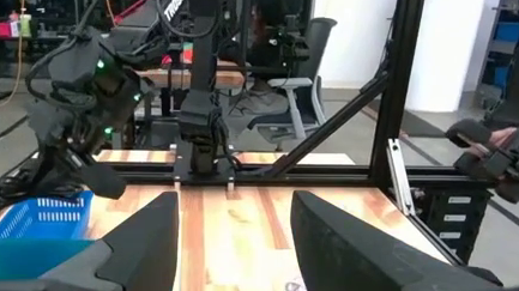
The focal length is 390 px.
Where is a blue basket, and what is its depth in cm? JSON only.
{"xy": [44, 217], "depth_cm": 64.9}
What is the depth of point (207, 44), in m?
0.706
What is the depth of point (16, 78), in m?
4.878
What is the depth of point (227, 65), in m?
2.233
